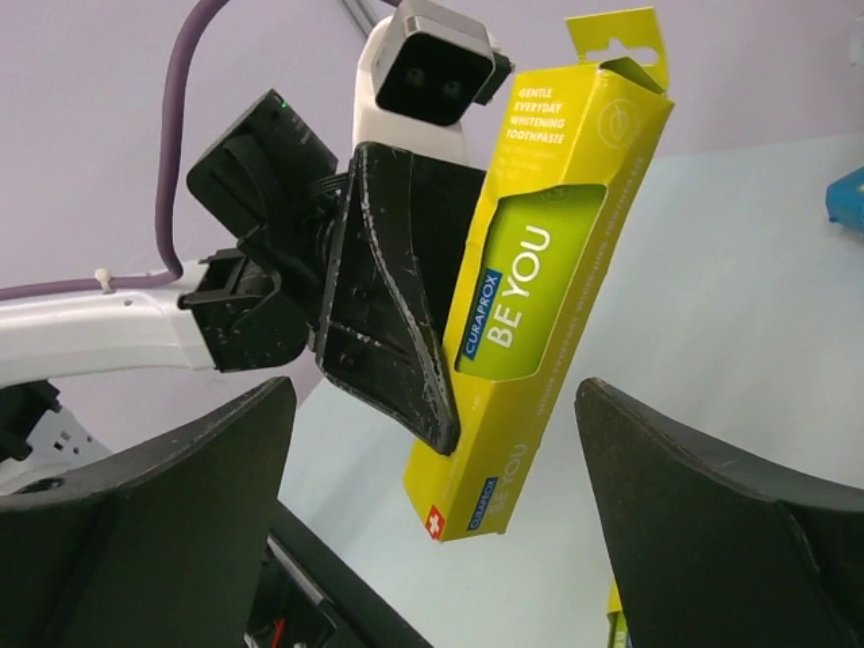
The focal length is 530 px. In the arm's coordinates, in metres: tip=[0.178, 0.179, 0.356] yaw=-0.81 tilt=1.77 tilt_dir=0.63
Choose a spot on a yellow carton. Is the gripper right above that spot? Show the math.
Yellow carton: pixel (583, 122)
Going straight down, the gripper lands: below the picture
Gap right in the picture ≈ 0.068 m
Gap up in the picture ≈ 0.037 m
Picture right, in the arm's axes = (cos(yaw), sin(yaw)) = (cos(-0.81), sin(-0.81)) = (0.689, -0.724)
Picture up, in the arm's axes = (-sin(yaw), cos(yaw)) = (0.724, 0.689)
Move = gap right * picture right + gap up * picture up = 0.068 * (0.689, -0.724) + 0.037 * (0.724, 0.689) = (0.074, -0.024) m
New position = tip + move = (0.178, 0.179) + (0.074, -0.024) = (0.252, 0.155) m
Length of the move = sqrt(0.074^2 + (-0.024)^2) = 0.078 m
Lined up (within 0.02 m)? 0.078 >= 0.02, so no
